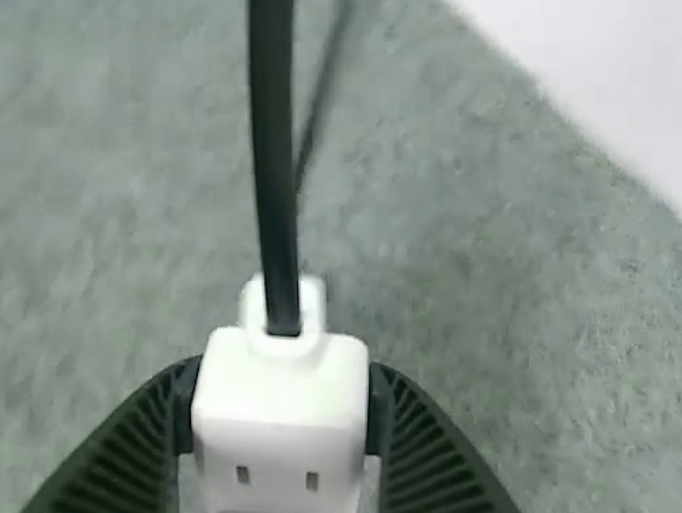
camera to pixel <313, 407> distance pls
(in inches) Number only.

4.4

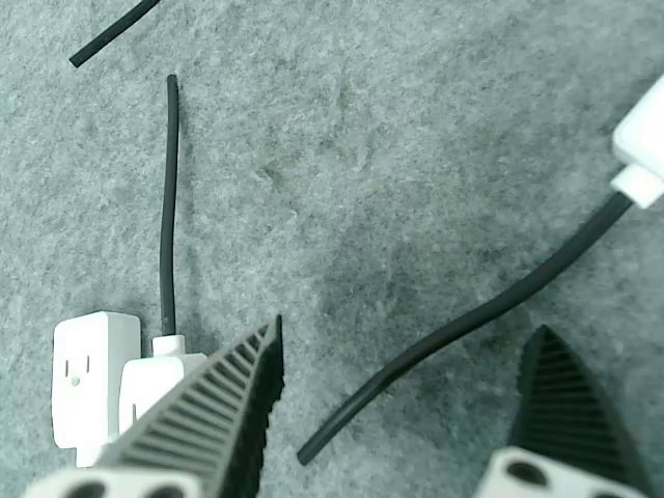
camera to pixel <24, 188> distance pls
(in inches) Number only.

8.3

